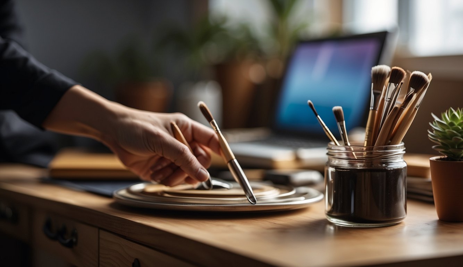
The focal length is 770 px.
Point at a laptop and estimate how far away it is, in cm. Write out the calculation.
Location: (325, 91)
Edges: (259, 166), (382, 31)
Apparent size = sqrt((382 - 259)^2 + (166 - 31)^2) = 183 px
True size: about 31.3 cm
Depth = focal length * true size / apparent size = 770 * 31.3 / 183 = 131.7 cm
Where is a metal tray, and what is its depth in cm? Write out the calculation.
Location: (218, 202)
Edges: (115, 199), (322, 197)
Apparent size = sqrt((322 - 115)^2 + (199 - 197)^2) = 207 px
True size: about 24.4 cm
Depth = focal length * true size / apparent size = 770 * 24.4 / 207 = 90.8 cm
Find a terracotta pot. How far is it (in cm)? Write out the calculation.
Location: (235, 92)
Edges: (235, 61), (236, 127)
Apparent size = sqrt((236 - 235)^2 + (127 - 61)^2) = 66 px
True size: about 16.3 cm
Depth = focal length * true size / apparent size = 770 * 16.3 / 66 = 190.2 cm
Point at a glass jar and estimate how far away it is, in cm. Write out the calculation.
Location: (365, 185)
Edges: (325, 196), (405, 175)
Apparent size = sqrt((405 - 325)^2 + (196 - 175)^2) = 83 px
True size: about 9.1 cm
Depth = focal length * true size / apparent size = 770 * 9.1 / 83 = 84.4 cm
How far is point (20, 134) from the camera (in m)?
1.322
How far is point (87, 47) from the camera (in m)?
2.529
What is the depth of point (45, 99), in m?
1.045
